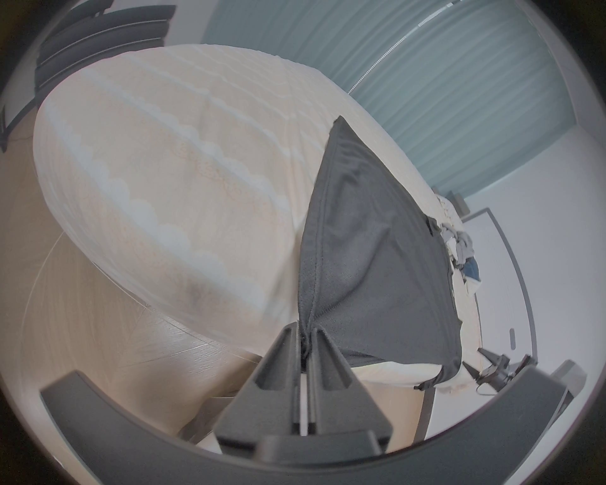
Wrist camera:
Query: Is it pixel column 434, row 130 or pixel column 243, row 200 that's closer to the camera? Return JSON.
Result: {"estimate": "pixel column 243, row 200"}
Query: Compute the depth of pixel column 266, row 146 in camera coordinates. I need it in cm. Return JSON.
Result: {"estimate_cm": 16}
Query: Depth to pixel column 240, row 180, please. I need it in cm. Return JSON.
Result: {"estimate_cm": 12}
